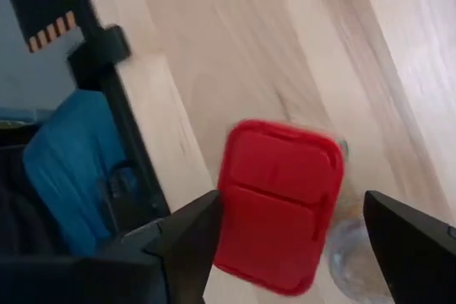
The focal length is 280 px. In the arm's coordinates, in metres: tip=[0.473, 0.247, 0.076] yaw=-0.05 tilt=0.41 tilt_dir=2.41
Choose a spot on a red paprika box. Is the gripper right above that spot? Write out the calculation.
Red paprika box: pixel (279, 203)
Going straight down, the gripper lands at: (294, 198)
Error right in the picture: about -0.004 m
Error up in the picture: about 0.000 m
Picture right, in the arm's axes = (cos(yaw), sin(yaw)) = (cos(-0.05), sin(-0.05)) = (0.999, -0.050)
Picture up, in the arm's axes = (-sin(yaw), cos(yaw)) = (0.050, 0.999)
Move = error right * picture right + error up * picture up = -0.004 * (0.999, -0.050) + 0.000 * (0.050, 0.999) = (-0.004, 0.000) m
Goal = tip + move = (0.473, 0.247) + (-0.004, 0.000) = (0.469, 0.247) m
Length of the move = sqrt((-0.004)^2 + 0.000^2) = 0.004 m
Lined up (within 0.02 m)? 0.004 < 0.02, so yes
